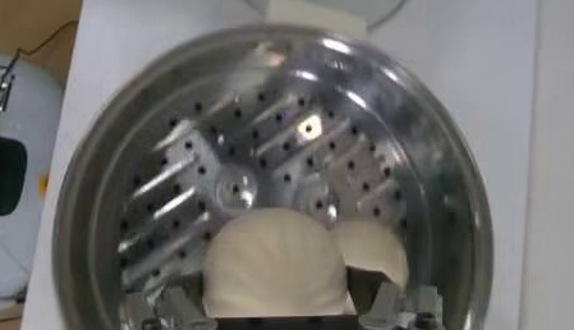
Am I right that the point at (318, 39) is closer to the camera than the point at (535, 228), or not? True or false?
true
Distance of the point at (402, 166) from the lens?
Approximately 36.8 cm.
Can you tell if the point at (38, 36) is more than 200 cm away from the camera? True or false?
false
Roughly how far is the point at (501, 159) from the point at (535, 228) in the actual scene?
Straight line: 9.8 cm.
